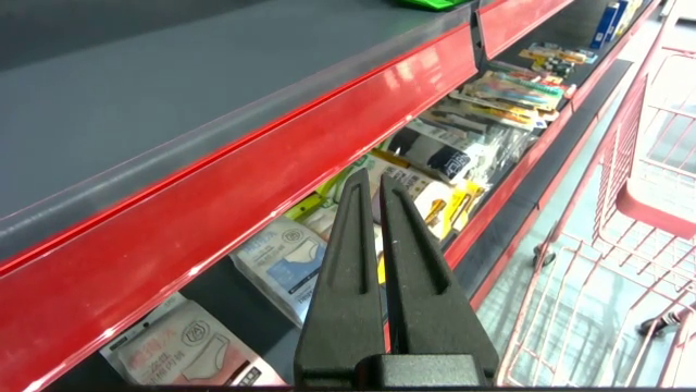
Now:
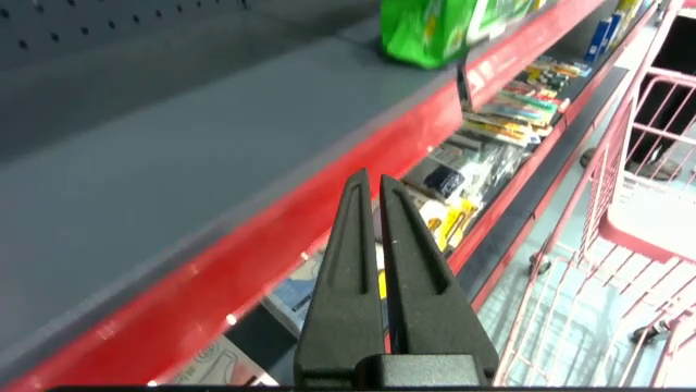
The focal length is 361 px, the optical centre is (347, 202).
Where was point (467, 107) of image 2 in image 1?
[480, 56]
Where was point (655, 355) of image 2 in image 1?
[663, 348]
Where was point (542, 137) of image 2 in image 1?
[548, 122]
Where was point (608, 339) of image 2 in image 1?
[615, 331]
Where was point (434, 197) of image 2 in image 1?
[438, 178]
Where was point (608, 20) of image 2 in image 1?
[615, 6]
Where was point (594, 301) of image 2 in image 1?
[600, 293]
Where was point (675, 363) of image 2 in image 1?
[687, 354]
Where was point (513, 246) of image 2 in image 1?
[517, 237]
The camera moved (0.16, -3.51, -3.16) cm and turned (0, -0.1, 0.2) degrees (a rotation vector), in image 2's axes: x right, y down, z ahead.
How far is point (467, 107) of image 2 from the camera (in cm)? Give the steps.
Same point in image 1: (480, 56)
Lens distortion: small
With the camera's turn undone = (480, 56) rotated by (0, 0.1, -0.2) degrees = (480, 55)
Disparity in y = 55 − 107 = -52 px
Pixels from centre = 55 − 202 = -147 px
Depth = (focal length × move down − pixels from centre × move ahead) / disparity = (361 × (-3.51) − (-147) × (-3.16)) / (-52) = (-1267.11 − 464.52) / (-52) = -1731.63 / (-52) = 33.3 cm
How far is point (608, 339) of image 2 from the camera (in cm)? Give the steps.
Same point in image 1: (615, 331)
Lens distortion: small
With the camera's turn undone = (615, 331) rotated by (0, 0.1, -0.2) degrees = (616, 330)
Disparity in y = 330 − 339 = -9 px, too small to triangulate
Depth ≈ 108.2 cm
